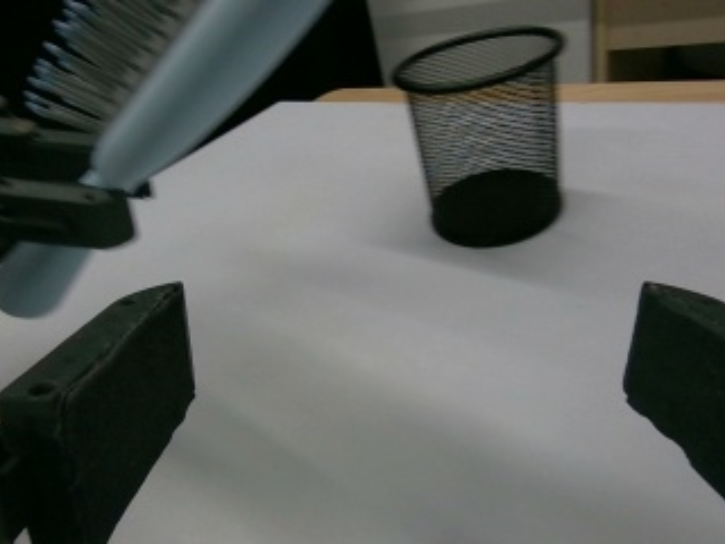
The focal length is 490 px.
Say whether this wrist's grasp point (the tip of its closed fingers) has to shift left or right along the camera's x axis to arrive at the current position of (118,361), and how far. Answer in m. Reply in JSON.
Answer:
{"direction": "left", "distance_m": 0.044}

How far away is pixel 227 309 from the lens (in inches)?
12.20

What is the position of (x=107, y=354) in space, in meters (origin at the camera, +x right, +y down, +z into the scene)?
(-0.035, 0.011, 0.068)

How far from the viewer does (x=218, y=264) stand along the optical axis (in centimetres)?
36.1

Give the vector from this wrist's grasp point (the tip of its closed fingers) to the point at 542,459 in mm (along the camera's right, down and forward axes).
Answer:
(57, 62, 66)

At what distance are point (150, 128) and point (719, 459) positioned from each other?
14.9cm

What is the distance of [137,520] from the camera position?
20.4cm

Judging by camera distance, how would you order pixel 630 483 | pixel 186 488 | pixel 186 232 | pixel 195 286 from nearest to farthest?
pixel 630 483 < pixel 186 488 < pixel 195 286 < pixel 186 232

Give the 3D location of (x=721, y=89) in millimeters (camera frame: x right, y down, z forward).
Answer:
(295, -150, 400)

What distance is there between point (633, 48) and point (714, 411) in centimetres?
150.3

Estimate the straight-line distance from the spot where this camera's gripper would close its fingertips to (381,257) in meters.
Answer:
0.20

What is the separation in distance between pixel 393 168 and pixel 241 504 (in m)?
0.28

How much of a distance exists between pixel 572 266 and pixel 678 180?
0.10 metres

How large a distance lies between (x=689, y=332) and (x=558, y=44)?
0.21m

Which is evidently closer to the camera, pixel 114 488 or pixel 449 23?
pixel 114 488

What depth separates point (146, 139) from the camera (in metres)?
0.14

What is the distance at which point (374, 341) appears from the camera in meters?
0.25

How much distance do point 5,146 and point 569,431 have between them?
24.1 cm

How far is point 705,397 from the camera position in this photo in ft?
0.25

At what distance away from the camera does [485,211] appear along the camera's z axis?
275 mm

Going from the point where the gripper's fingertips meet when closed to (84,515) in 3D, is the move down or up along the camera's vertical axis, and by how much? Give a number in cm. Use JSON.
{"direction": "down", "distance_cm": 2.4}

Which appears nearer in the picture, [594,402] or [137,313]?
[137,313]

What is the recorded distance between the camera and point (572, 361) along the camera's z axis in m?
0.21

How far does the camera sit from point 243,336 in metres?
0.28

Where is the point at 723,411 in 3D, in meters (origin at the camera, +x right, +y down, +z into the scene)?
(0.054, 0.021, 0.072)

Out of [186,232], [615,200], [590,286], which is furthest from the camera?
[186,232]

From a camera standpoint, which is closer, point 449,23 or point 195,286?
point 195,286
